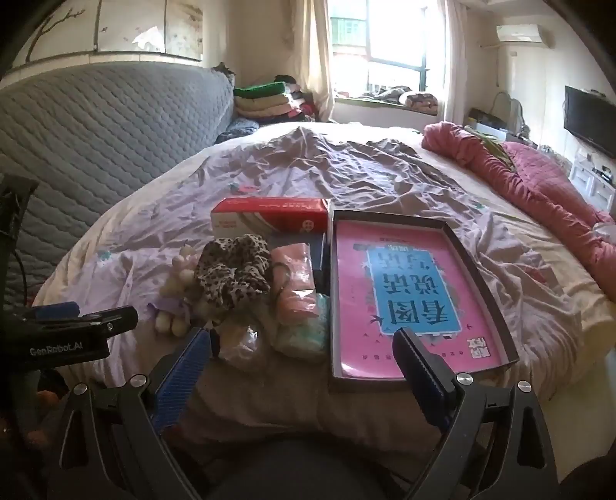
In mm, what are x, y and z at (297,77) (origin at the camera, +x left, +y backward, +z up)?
(77, -2120, 2127)

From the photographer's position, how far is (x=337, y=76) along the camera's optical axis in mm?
2649

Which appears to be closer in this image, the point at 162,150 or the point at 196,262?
the point at 196,262

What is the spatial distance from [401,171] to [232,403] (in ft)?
2.438

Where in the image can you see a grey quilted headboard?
(96,131)

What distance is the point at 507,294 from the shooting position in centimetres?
27.2

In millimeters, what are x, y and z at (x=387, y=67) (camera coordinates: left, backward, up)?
(-1242, -2483, 2913)

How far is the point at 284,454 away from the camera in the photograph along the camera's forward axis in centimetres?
15.7

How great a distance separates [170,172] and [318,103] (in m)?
2.132

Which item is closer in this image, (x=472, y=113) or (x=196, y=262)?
(x=196, y=262)

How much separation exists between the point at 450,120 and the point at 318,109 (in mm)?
1689

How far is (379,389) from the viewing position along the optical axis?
0.639 feet

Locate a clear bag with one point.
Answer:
[243, 346]

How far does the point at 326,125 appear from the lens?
1.483m

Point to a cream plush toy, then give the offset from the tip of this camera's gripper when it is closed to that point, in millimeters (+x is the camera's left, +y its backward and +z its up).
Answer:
[179, 281], offset (154, -135, 14)

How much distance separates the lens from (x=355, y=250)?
368 mm

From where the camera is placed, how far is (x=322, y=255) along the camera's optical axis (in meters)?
0.278

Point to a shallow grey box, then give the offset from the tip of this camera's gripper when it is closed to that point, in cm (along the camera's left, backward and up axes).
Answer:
(468, 265), offset (-25.9, -18.2, 3.2)

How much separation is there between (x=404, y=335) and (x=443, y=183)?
0.753 meters

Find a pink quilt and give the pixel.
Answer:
(539, 185)

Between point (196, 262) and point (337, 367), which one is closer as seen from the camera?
point (337, 367)

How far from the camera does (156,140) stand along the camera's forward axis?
739 mm

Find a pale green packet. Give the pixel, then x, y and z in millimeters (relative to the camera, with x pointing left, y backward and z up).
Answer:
[304,335], at (-1, -215, -67)
